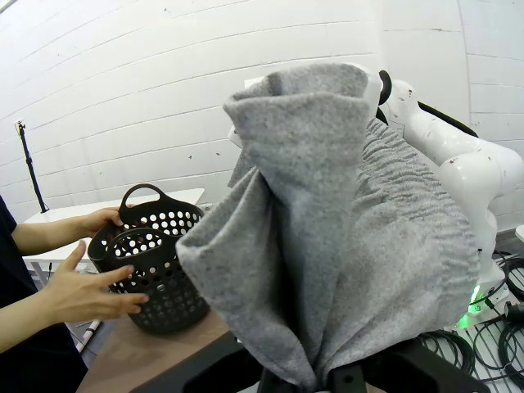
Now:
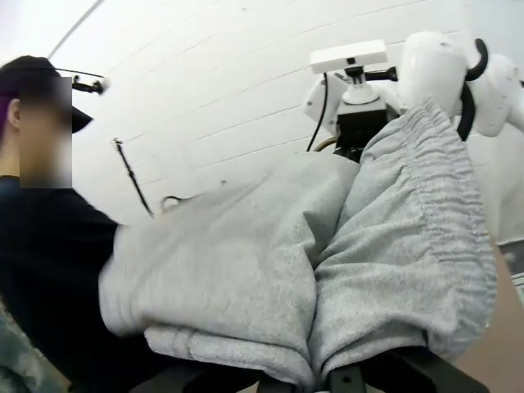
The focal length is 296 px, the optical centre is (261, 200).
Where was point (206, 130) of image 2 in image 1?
[106, 125]
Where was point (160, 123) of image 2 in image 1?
[64, 113]
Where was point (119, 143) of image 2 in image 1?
[22, 127]
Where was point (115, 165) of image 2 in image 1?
[15, 150]
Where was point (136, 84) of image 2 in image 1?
[49, 71]
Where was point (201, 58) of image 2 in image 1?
[114, 52]
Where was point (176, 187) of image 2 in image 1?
[70, 181]
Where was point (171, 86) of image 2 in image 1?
[81, 77]
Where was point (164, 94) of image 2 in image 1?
[73, 84]
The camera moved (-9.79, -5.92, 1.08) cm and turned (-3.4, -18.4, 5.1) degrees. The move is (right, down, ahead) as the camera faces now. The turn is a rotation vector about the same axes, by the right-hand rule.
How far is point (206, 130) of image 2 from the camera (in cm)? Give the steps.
In image 1: (106, 125)
Lens distortion: too large to triangulate
Estimated depth ≈ 178.2 cm
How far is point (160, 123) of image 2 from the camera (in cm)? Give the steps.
In image 1: (64, 113)
Lens distortion: too large to triangulate
Estimated depth ≈ 185.8 cm
